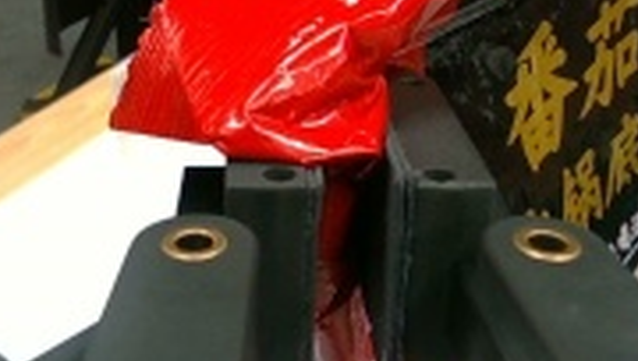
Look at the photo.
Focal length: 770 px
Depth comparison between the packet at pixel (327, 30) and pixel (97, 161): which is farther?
pixel (97, 161)
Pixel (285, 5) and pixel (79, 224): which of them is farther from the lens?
pixel (79, 224)
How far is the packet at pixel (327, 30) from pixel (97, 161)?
409mm
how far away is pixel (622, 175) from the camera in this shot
165mm
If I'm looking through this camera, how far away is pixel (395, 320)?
86mm
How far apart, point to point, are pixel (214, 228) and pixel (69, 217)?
381mm
